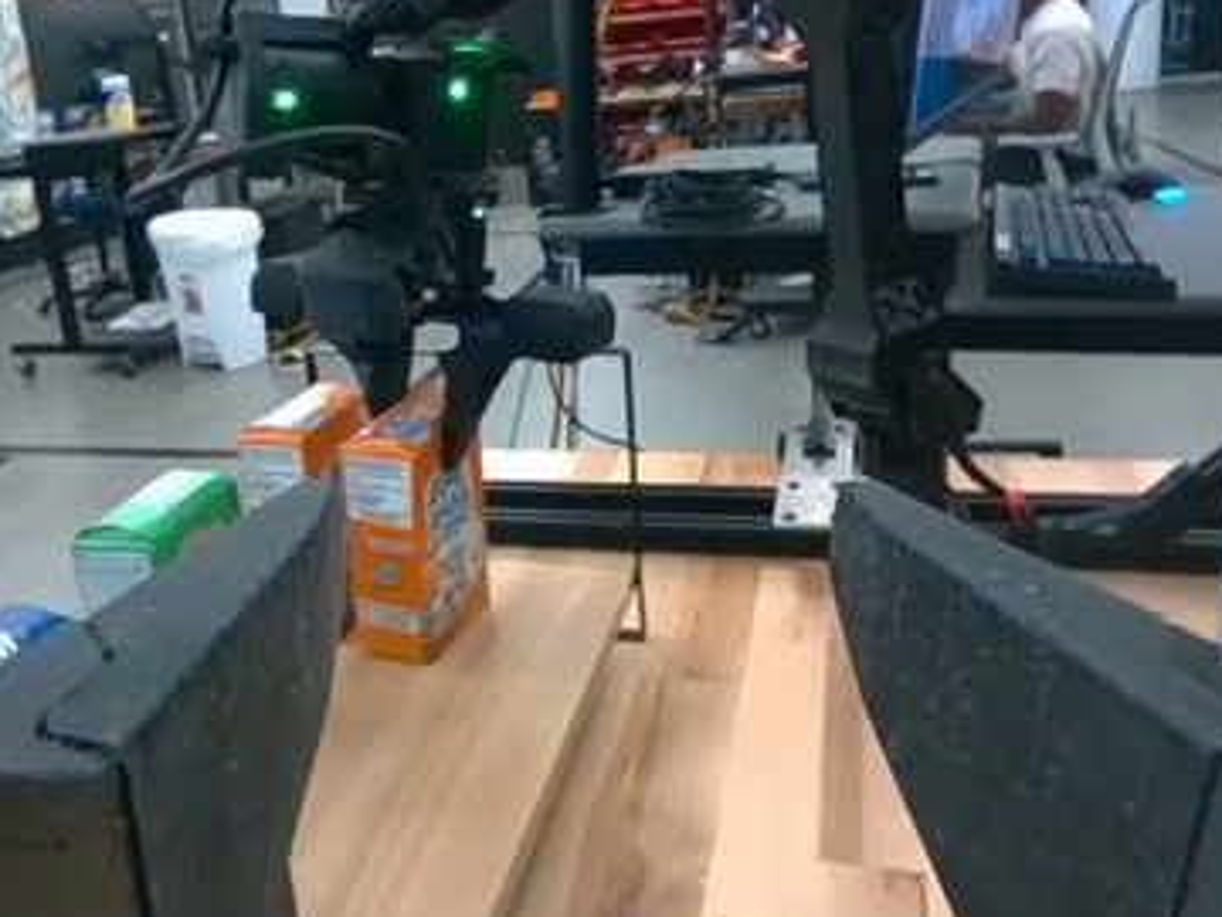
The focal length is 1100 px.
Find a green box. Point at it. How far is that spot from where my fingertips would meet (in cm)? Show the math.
Where the fingertips would meet: pixel (593, 528), depth ≈ 11.0 cm
Green box: pixel (184, 500), depth ≈ 49.5 cm
Forward = object depth − fingertip depth = 49.5 − 11.0 = 38.5 cm
Right of the fingertips ≈ -14.8 cm
Down from the fingertips ≈ 5.5 cm
Distance = √(forward² + right² + down²) = √(38.5² + (-14.8)² + 5.5²) = 41.6 cm
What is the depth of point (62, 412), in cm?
400.5
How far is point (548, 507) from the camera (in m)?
0.817
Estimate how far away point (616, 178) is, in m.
1.315
